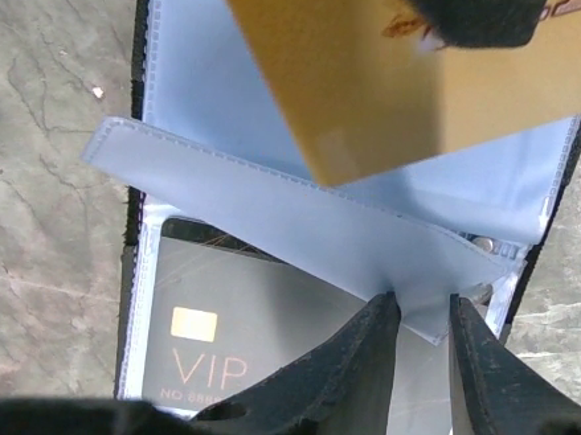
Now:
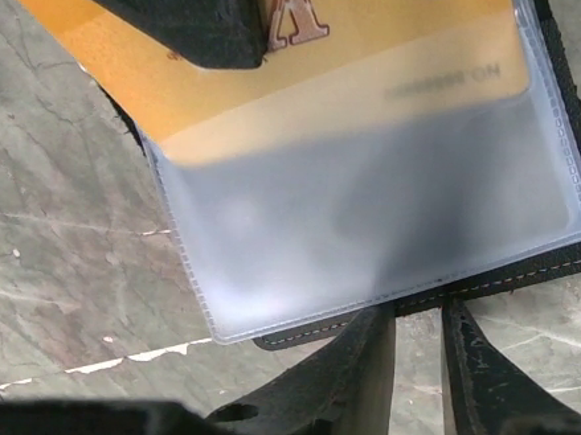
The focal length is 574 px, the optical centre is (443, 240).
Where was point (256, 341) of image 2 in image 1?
hidden
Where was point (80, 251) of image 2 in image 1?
[39, 313]
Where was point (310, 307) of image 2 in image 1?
hidden
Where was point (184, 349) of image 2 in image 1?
hidden
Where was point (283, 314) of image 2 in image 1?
hidden
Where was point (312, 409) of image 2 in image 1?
on the gripper
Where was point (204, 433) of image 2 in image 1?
on the gripper
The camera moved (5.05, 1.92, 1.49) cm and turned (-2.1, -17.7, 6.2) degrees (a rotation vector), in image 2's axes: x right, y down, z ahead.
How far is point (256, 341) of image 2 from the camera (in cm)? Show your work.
In image 1: hidden, so can't triangulate
Depth ≈ 16.8 cm
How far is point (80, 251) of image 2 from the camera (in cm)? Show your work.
In image 1: (39, 313)
Lens distortion: small
With the camera's turn undone = (39, 313) rotated by (2.1, 17.7, -6.2) degrees = (271, 311)
Shift in x = 271 - 80 = 191 px
Pixels from centre = 271 - 443 = -172 px
Depth = (focal length * move right - pixels from centre * move ahead) / shift = (574 * 5.05 - (-172) * 1.49) / 191 = (2898.7 - (-256.28)) / 191 = 3154.98 / 191 = 16.5 cm
